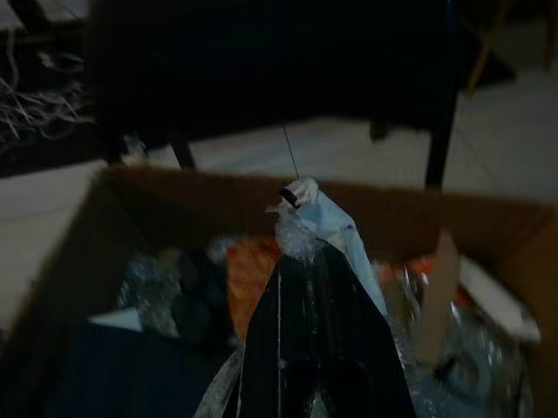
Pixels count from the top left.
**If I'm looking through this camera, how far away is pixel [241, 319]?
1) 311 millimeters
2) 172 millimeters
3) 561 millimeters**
1

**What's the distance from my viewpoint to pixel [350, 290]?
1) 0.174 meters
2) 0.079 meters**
2

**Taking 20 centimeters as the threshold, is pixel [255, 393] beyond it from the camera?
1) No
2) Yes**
1

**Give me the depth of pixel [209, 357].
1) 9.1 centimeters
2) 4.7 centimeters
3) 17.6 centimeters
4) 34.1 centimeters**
4

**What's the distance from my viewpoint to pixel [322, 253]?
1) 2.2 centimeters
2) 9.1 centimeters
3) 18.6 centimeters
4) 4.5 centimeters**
2

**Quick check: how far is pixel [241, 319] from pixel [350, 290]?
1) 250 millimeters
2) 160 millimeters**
1

